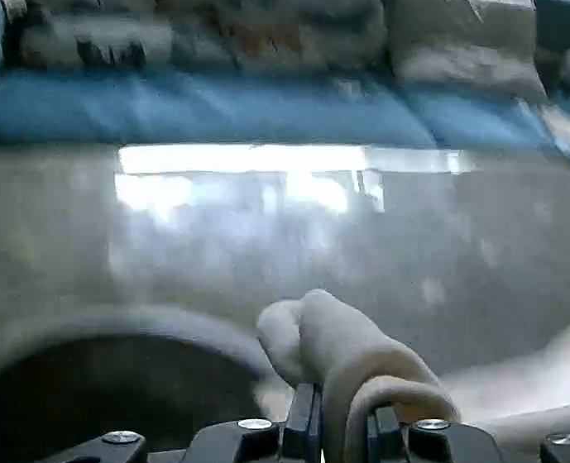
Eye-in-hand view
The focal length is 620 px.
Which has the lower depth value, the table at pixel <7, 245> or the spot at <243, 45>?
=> table at pixel <7, 245>
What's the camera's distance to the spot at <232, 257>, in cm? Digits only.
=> 47.0
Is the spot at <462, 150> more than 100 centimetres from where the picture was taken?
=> yes
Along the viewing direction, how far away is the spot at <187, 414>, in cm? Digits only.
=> 34.4
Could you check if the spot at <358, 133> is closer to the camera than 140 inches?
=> yes
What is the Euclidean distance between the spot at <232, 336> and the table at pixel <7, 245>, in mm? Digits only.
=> 186
